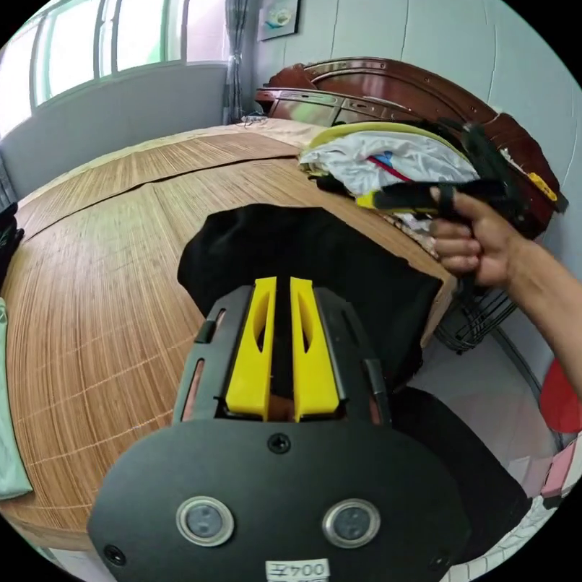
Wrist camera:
is point (x=102, y=328) more distant from the lens than point (x=276, y=188)
no
farther from camera: point (x=242, y=171) or point (x=117, y=206)? Tell me briefly.
Point (x=242, y=171), I'd say.
Which is the far one, point (x=350, y=372) or point (x=301, y=127)? Tell me briefly.
My answer is point (x=301, y=127).
Is point (x=167, y=311) in excess of 0.2 metres from the lens?
yes
